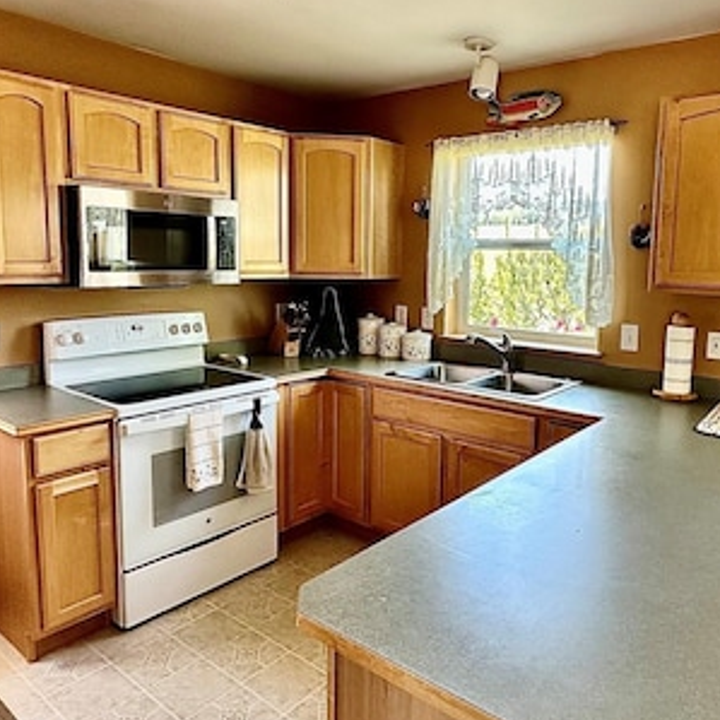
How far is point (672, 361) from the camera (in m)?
2.594
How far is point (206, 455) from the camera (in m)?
2.533
